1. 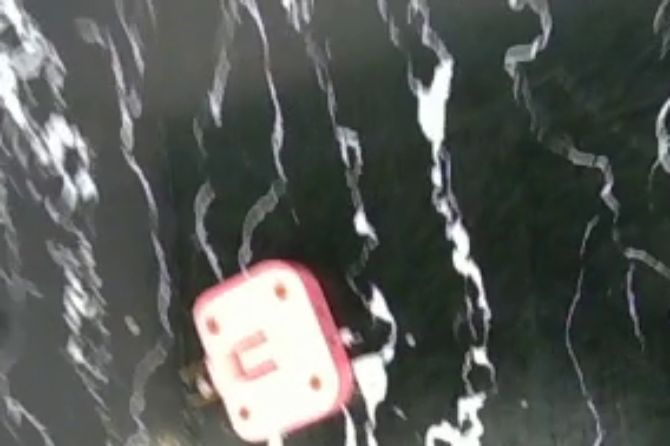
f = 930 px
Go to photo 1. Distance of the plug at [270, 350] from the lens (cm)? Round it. 38 centimeters
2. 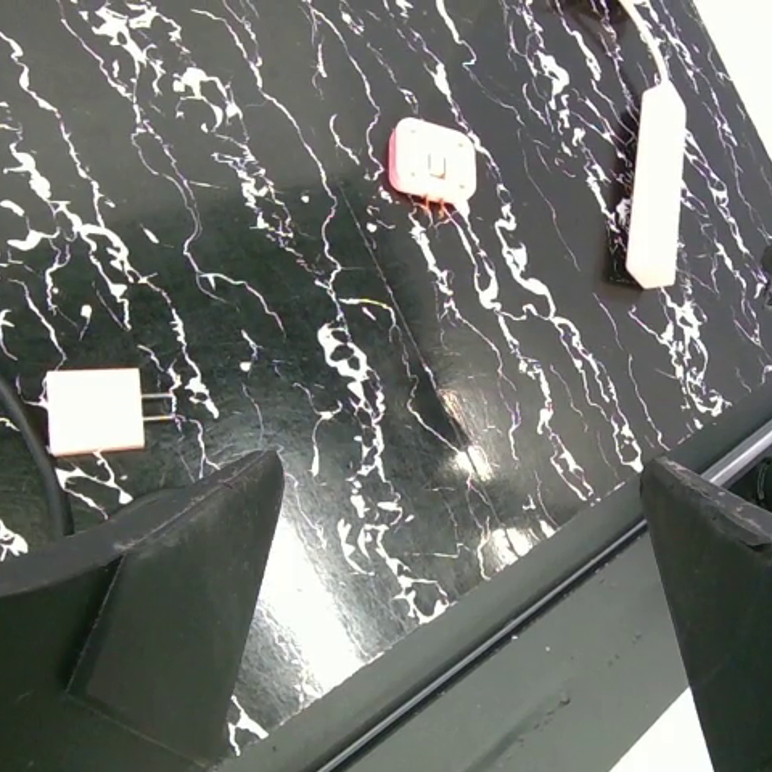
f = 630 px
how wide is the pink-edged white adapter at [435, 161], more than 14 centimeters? no
